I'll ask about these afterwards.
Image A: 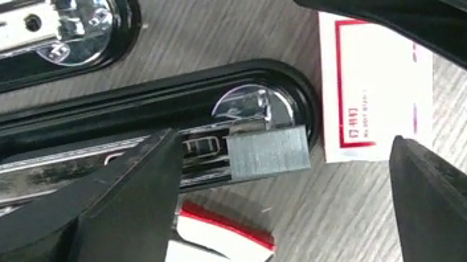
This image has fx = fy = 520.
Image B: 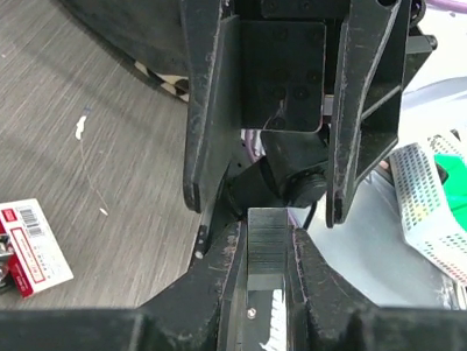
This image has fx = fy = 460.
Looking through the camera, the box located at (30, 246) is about 32 centimeters away.
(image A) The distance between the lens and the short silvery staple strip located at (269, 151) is 16 centimeters.
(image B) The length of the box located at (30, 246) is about 7 centimeters.
